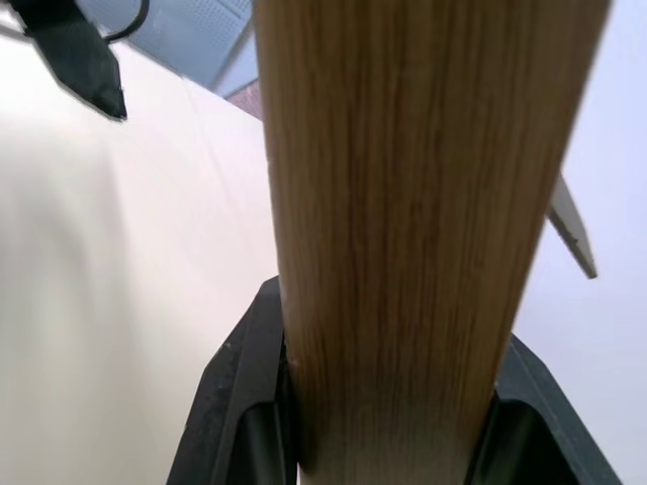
Operator: Does pixel (283, 468) fall at a range of less than 0.09m from the camera? Yes or no?
Robot: Yes.
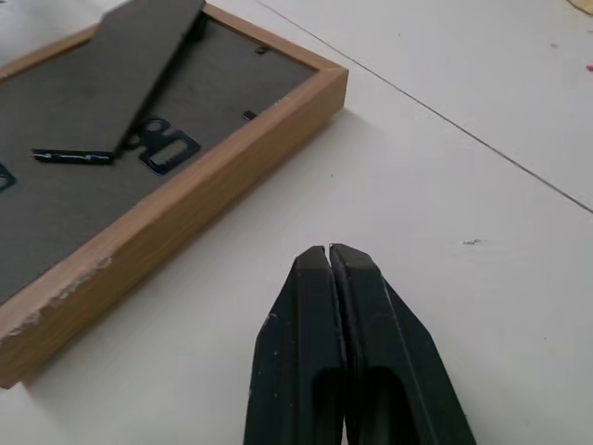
Operator: Does pixel (369, 160) fall at a range of less than 0.3m from the camera? Yes or no?
Robot: Yes.
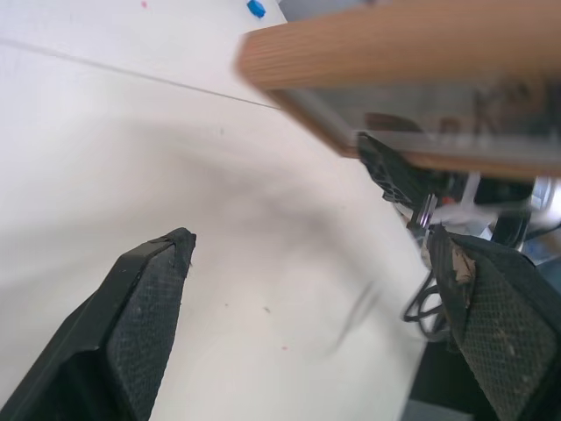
Operator: Does pixel (369, 335) fall at a range of less than 0.8m from the camera? Yes or no?
Robot: Yes.
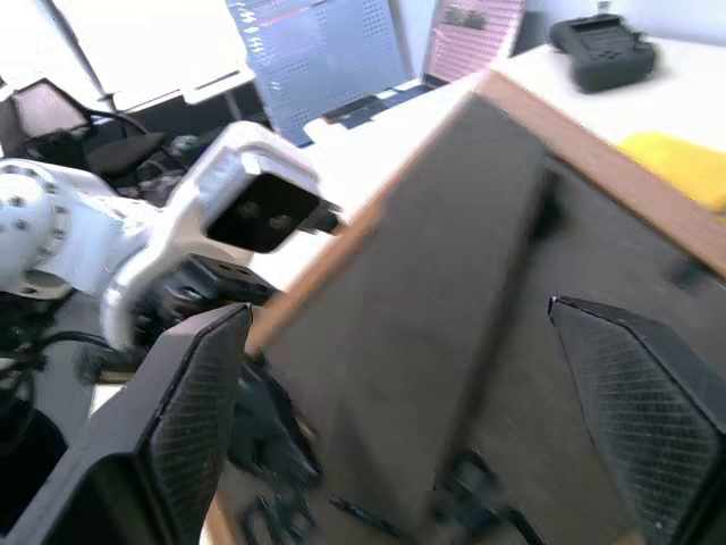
Operator: Does pixel (624, 185) fall at a range of less than 0.065m from the camera? Yes or no?
Robot: No.
